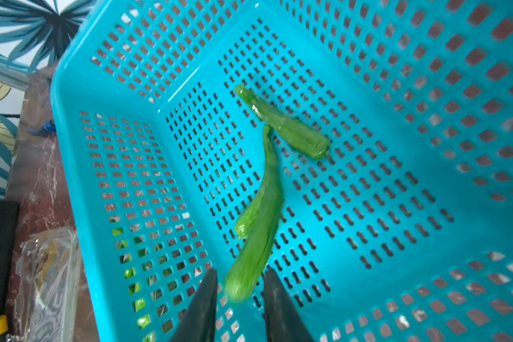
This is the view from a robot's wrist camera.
the teal basket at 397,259 offset from gripper (L/R) (millimetres): 119 to the right
the green pepper at 303,138 camera range (millimetres): 175
Wrist image vertical direction from the gripper's centerline for the green pepper at 303,138: up
the green pepper at 303,138 left-right relation to gripper: right
the teal basket depth (from camera) (millimetres): 149
